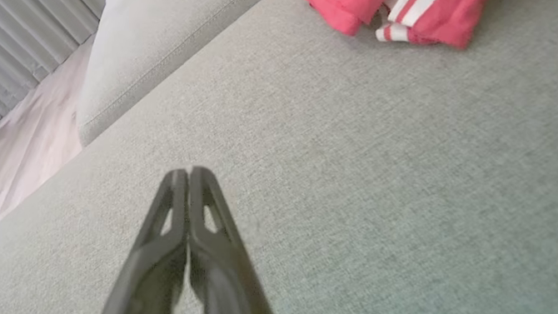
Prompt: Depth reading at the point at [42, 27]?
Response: The depth at the point at [42, 27] is 336.1 cm.

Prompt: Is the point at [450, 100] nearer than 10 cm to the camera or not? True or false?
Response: False.

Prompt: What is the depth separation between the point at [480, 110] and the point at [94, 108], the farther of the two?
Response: Depth-wise, the point at [94, 108] exceeds the point at [480, 110] by 48.0 cm.

